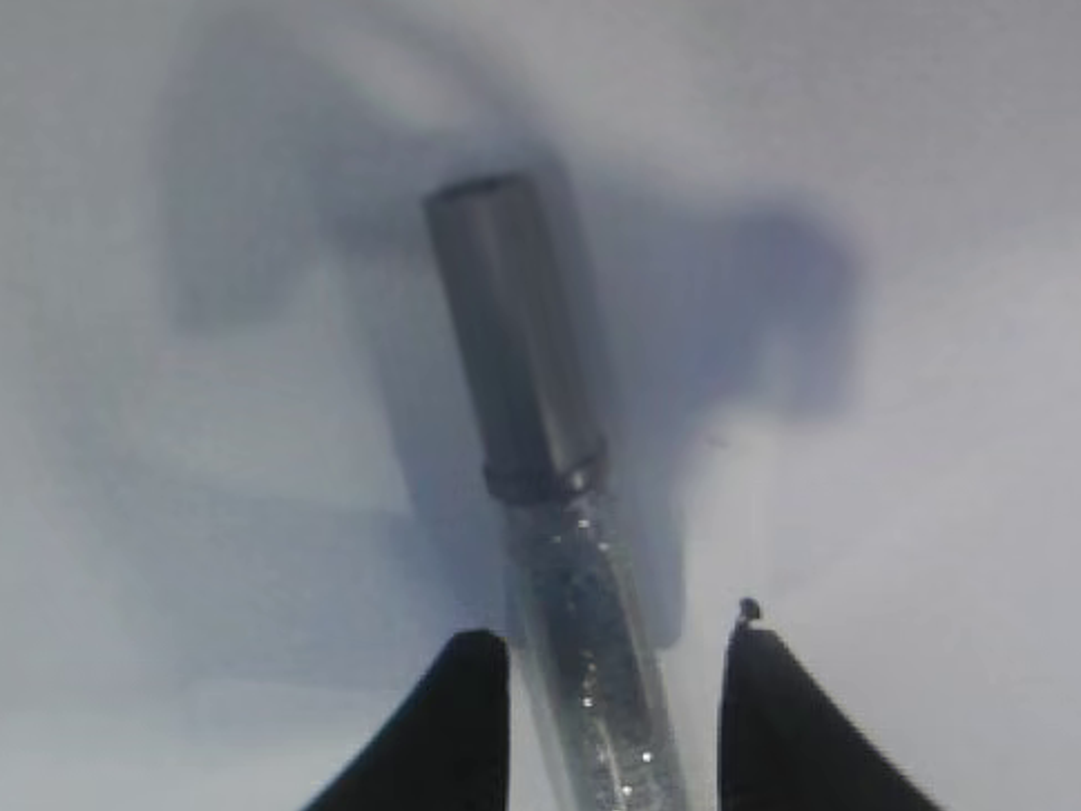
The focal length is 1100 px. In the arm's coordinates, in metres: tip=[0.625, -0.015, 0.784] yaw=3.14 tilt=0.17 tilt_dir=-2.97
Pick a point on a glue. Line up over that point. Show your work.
Glue: at (577, 660)
Going straight down, the gripper lands at: (604, 665)
Gap right in the image ≈ -0.003 m
Gap up in the image ≈ 0.001 m
Image right, in the arm's axes = (cos(yaw), sin(yaw)) = (cos(3.14), sin(3.14)) = (-1.000, 0.002)
Image up, in the arm's axes = (-sin(yaw), cos(yaw)) = (-0.002, -1.000)
Move = gap right · image right + gap up · image up = -0.003 · (-1.000, 0.002) + 0.001 · (-0.002, -1.000) = (0.003, -0.001) m
New position = tip + move = (0.625, -0.015) + (0.003, -0.001) = (0.628, -0.016) m
Length of the move = √(0.003² + (-0.001)²) = 0.003 m
Already lined up (within 0.02 m)? 0.003 < 0.02, so yes
